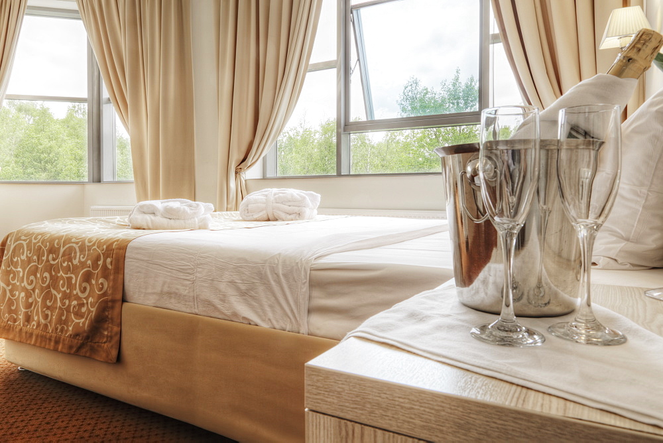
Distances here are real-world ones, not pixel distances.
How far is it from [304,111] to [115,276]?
2.83 metres

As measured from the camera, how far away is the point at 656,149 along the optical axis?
0.83 metres

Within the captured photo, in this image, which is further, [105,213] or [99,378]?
[105,213]

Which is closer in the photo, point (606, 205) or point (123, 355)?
point (606, 205)

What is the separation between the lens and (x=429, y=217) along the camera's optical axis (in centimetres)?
310

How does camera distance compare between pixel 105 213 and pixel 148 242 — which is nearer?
pixel 148 242

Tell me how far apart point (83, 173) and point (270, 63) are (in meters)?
2.67

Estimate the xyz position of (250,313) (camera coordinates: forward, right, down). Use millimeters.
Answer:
(1191, -223, 254)

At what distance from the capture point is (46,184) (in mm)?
4586

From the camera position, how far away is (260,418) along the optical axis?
1166 mm

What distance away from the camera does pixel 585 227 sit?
43cm

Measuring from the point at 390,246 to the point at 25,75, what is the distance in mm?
4979

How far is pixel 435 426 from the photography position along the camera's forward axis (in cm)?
31

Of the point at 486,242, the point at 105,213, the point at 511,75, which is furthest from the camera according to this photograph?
the point at 105,213

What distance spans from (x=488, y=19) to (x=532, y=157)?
10.6 feet

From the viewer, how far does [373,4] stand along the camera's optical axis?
3.60 m

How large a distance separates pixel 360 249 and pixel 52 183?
14.9ft

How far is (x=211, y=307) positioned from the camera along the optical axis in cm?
126

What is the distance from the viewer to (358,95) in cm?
370

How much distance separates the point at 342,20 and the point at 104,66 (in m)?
2.45

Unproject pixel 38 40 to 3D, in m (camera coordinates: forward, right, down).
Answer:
(4.64, -3.16, -1.95)

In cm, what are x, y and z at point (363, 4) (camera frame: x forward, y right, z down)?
(362, 27, -182)

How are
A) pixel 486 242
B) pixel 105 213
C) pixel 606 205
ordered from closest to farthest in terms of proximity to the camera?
pixel 606 205, pixel 486 242, pixel 105 213
